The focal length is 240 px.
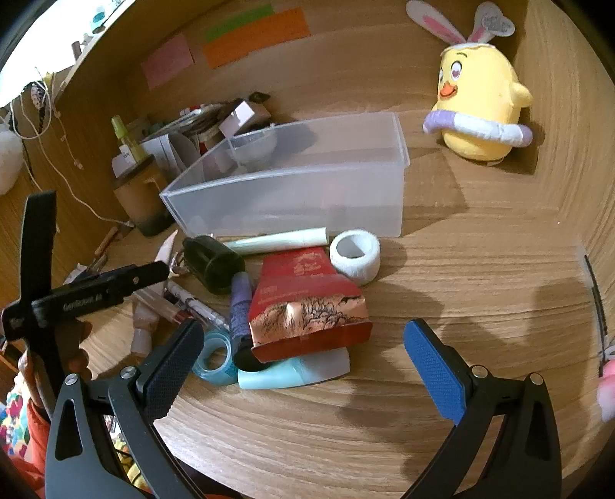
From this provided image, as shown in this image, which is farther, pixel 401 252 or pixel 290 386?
pixel 401 252

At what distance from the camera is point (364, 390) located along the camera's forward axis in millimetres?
121

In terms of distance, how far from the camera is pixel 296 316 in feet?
0.345

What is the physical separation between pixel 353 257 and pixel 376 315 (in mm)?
54

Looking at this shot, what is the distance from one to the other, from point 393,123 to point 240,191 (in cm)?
18.9

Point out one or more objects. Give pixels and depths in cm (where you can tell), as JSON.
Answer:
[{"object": "teal tape roll", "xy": [213, 357], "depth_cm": 16.2}, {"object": "white tape roll", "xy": [355, 255]}, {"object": "purple bottle", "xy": [240, 303], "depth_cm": 15.6}, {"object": "yellow plush chick", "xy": [480, 99]}, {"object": "clear plastic bin", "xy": [292, 192]}, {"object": "red packet", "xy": [303, 299], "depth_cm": 11.1}]

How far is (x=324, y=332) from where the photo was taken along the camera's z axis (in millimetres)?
101

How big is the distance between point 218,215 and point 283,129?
0.159 meters

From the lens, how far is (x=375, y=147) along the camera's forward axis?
0.287m

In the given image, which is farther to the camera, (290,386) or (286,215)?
(286,215)

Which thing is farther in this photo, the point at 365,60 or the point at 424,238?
the point at 365,60

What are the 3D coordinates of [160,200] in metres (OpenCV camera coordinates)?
(-0.221, -0.084, 0.313)

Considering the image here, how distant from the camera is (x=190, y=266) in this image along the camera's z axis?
202 millimetres

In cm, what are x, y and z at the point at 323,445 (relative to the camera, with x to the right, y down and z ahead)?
(1.2, 10.8, 10.2)

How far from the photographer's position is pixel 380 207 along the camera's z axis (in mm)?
182

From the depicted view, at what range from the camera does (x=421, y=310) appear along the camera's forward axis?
14.7cm

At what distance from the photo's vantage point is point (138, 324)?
175mm

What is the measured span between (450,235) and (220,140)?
403 millimetres
